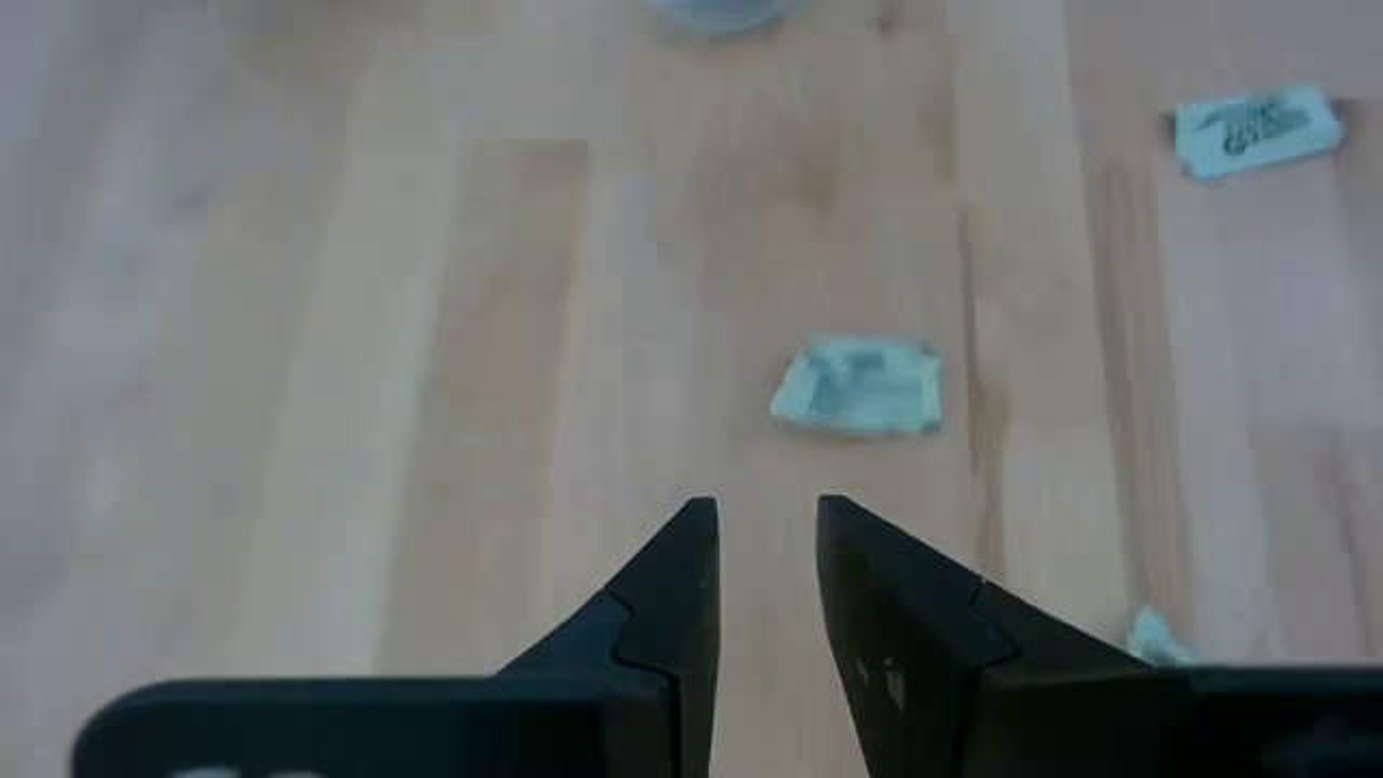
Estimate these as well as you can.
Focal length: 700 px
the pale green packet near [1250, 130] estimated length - 63mm
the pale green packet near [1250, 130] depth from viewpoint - 265mm
